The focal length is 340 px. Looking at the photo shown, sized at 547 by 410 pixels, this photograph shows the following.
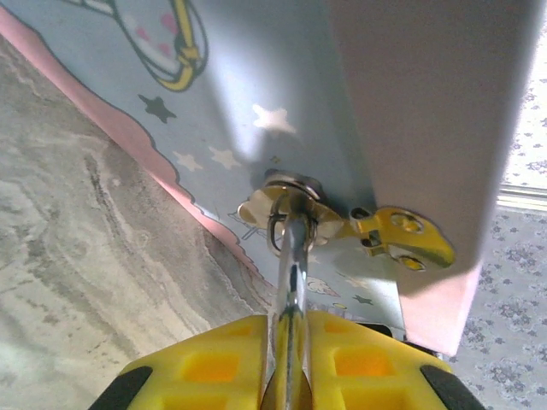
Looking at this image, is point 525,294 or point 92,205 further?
point 525,294

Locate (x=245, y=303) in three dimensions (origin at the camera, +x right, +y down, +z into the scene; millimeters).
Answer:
(-11, 43, 145)

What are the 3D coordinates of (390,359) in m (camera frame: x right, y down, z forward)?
(0.024, 0.031, 0.067)

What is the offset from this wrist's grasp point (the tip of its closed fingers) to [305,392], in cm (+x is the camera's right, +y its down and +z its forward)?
(0.4, 0.0, -3.2)

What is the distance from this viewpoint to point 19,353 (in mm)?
69

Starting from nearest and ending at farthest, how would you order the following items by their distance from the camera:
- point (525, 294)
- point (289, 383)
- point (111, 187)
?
point (289, 383) < point (111, 187) < point (525, 294)

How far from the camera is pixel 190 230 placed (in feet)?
0.351

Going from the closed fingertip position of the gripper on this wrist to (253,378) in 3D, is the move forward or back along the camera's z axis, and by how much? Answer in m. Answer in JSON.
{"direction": "back", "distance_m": 0.034}

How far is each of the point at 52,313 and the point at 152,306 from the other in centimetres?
2.9

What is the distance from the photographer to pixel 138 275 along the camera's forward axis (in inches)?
3.63

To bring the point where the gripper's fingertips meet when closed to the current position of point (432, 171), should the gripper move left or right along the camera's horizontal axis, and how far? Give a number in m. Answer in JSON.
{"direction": "right", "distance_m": 0.021}

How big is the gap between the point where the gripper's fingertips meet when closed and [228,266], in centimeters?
4.2

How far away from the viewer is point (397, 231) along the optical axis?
6.6 cm

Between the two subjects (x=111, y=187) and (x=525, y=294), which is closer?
(x=111, y=187)

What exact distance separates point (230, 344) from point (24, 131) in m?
0.058

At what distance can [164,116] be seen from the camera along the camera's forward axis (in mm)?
62

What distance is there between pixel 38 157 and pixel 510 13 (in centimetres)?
7.6

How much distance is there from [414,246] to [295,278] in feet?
0.084

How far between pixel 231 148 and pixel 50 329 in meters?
0.057

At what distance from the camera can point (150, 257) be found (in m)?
0.095

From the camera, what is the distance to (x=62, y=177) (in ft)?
0.229

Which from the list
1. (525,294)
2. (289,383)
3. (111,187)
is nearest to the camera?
(289,383)

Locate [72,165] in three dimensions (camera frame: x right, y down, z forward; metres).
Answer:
(-0.043, -0.009, 0.071)

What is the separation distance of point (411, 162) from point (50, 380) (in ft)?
0.290

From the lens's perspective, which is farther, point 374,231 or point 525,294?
point 525,294

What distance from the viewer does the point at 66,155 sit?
0.228ft

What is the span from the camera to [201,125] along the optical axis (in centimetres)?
6.0
